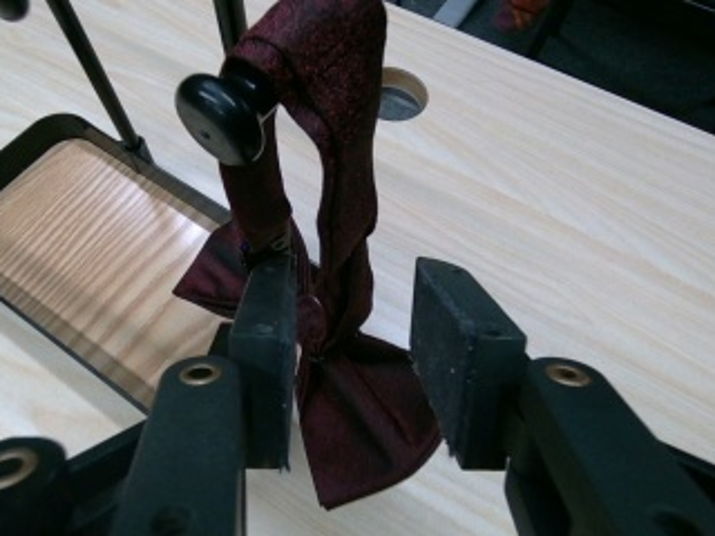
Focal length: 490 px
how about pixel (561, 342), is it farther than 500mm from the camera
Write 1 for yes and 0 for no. 0
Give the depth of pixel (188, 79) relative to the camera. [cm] 6.1cm
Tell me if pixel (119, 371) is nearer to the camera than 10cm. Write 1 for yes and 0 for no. 0
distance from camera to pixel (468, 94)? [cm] 33.0cm
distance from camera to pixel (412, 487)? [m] 0.220m
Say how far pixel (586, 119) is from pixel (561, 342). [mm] 160mm
